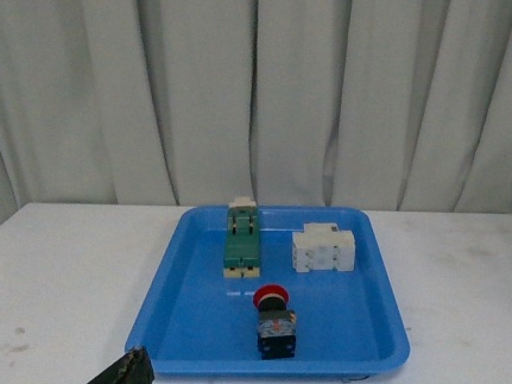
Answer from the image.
[request] lateral delta fingertips to the button at (276,323)
[cm]
[reply] left 2.5 centimeters
[request] How far is the button at (276,323) beyond where the jaws currently end, along the gripper axis in cm?
[reply] roughly 29.2 centimeters
